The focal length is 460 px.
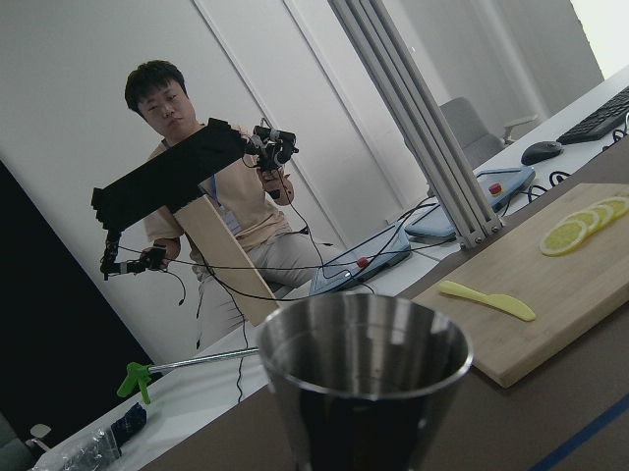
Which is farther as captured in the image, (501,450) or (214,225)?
(214,225)

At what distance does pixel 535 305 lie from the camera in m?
0.484

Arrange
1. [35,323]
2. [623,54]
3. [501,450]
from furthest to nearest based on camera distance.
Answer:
[35,323]
[623,54]
[501,450]

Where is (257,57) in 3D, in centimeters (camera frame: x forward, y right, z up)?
(253.4, -31.6, 100.4)

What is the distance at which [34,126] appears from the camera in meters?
2.316

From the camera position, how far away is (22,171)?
2.320m

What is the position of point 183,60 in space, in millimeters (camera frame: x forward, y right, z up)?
(2447, -705, 954)

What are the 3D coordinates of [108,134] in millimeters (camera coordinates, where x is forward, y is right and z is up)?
(2398, -1083, 543)

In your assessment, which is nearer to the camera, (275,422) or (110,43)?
(275,422)

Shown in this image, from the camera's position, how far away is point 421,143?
2.242 feet

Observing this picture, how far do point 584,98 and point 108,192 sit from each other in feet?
4.961

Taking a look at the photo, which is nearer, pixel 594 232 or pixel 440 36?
pixel 594 232

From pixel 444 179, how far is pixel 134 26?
89.35 inches

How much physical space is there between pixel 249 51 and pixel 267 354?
8.422ft

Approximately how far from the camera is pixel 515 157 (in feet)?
4.481

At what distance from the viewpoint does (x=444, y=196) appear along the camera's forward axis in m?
0.703

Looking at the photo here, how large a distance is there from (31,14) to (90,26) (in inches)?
11.02

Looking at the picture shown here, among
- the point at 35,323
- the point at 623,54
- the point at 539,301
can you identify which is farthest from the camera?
the point at 35,323

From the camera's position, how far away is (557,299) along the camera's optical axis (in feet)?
1.552

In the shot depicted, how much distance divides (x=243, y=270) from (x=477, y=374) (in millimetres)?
900

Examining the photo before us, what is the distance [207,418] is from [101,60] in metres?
2.122

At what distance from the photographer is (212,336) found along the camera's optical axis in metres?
1.512

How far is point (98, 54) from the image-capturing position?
2.354m
